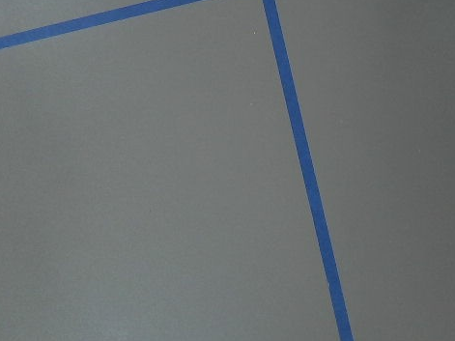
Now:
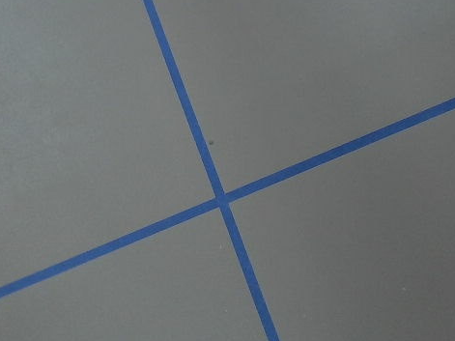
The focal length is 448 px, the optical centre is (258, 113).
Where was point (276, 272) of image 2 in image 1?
[316, 70]
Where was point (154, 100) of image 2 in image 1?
out of view
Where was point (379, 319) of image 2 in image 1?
[424, 136]
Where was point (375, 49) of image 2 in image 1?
out of view
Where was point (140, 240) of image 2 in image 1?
[160, 11]
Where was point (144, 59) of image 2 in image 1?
out of view
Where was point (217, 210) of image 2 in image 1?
out of view
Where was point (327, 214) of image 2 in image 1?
[387, 14]
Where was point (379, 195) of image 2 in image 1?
[453, 0]
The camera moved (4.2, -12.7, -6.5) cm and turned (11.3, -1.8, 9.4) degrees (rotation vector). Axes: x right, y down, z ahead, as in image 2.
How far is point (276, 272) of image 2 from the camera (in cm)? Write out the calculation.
Match in image 1: (316, 70)
Lens distortion: small
Without the rotation = (316, 70) rotated by (-11.3, 1.8, -9.4) degrees = (330, 148)
Shift in y = 148 − 272 = -124 px
Pixels from centre = 148 − 113 = 35 px
Depth = (focal length × move down − pixels from centre × move ahead) ÷ shift = (448 × (-12.7) − 35 × (-6.5)) ÷ (-124) = (-5689.6 − (-227.5)) ÷ (-124) = -5462.1 ÷ (-124) = 44.0 cm
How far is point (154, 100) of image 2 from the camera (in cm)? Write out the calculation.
Match in image 1: out of view, so can't triangulate
Depth ≈ 48.8 cm
